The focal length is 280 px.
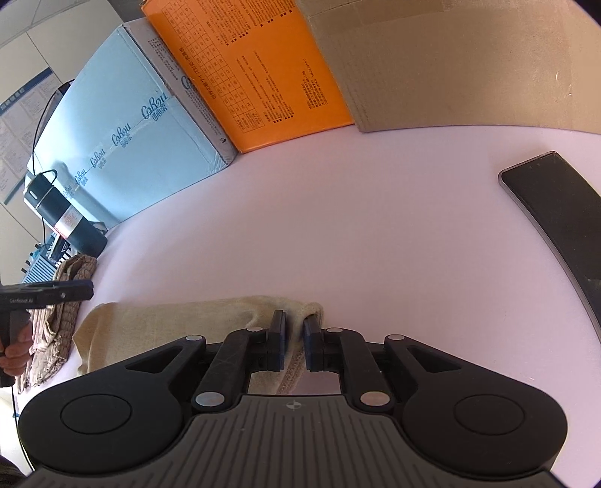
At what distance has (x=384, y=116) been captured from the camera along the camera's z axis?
0.254 metres

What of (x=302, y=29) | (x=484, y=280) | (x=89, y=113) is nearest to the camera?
(x=484, y=280)

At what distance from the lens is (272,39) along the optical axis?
0.247m

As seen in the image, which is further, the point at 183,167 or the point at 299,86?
the point at 183,167

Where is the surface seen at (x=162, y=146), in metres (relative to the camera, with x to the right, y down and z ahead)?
(-0.195, -0.156, 0.373)

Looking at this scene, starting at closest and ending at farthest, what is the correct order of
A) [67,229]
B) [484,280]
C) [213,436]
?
[213,436]
[484,280]
[67,229]

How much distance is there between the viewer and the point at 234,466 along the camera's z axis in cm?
3.7

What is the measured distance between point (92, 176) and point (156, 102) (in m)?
0.236

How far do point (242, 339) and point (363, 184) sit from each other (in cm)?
18.4

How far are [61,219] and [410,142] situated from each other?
1.968 feet

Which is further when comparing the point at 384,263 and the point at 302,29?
the point at 302,29

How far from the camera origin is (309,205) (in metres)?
0.249

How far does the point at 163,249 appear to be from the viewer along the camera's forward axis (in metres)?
0.337

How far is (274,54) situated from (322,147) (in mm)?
126

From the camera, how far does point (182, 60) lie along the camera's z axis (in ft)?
0.963

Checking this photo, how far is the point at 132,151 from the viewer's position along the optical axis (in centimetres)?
38.1

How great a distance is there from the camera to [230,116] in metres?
0.356

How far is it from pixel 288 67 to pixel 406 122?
0.477 ft

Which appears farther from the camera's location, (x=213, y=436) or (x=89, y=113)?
(x=89, y=113)

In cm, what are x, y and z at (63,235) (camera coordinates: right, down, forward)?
(-46.6, -2.8, 43.2)

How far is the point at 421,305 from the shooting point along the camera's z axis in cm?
14.4

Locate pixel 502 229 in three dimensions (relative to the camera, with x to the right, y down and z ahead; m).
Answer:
(0.134, -0.012, 0.142)

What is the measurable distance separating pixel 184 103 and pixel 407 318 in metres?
0.363
